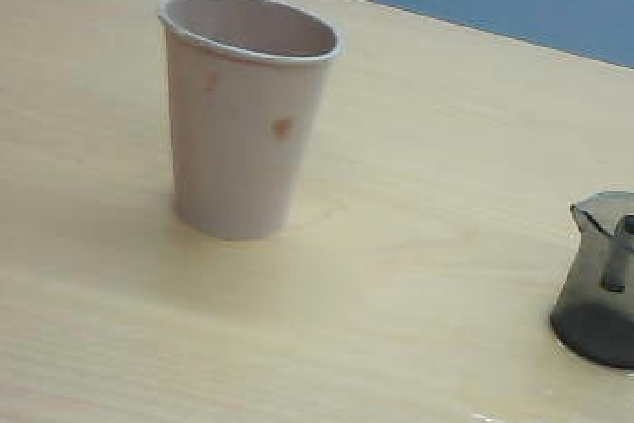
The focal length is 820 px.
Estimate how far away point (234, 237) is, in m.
0.38
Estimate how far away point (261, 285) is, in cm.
35.8
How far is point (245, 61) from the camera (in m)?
0.33
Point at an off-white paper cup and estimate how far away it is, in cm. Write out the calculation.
Pixel: (248, 57)
Edge pixels: (170, 114), (314, 114)
Span in pixels = 314 - 170 = 144 px
Physical span ≈ 6.0 cm
Depth = focal length × physical span / span in pixels = 820 × 6.0 / 144 = 34.2 cm
